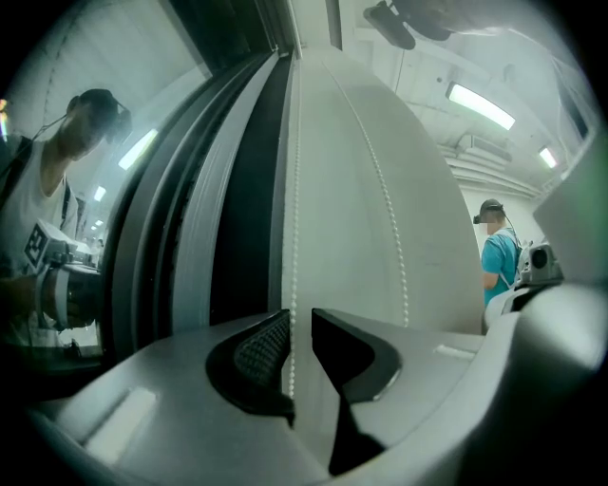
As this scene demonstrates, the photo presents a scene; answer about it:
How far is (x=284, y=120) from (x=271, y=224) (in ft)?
0.52

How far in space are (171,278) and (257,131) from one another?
6.84 inches

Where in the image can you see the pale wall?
(361, 171)

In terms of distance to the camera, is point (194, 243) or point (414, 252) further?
point (414, 252)

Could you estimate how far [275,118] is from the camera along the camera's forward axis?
154 mm

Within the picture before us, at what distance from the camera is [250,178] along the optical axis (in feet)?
0.41

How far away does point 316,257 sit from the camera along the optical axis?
5.21 inches

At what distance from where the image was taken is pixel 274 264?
0.371ft

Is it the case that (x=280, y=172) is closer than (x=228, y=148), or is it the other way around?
(x=228, y=148)

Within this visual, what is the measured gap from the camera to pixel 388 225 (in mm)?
135

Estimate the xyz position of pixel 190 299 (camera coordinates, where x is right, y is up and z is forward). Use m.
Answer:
(-0.081, -0.042, 0.083)

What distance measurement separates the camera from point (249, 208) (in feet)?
0.38

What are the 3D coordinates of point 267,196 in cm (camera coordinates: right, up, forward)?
(-3.1, 3.9, 12.0)

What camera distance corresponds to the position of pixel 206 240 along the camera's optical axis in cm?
8.9

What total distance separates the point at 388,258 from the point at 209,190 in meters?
0.17

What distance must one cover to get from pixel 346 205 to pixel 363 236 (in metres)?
0.04

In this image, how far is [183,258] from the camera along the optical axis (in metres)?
0.07
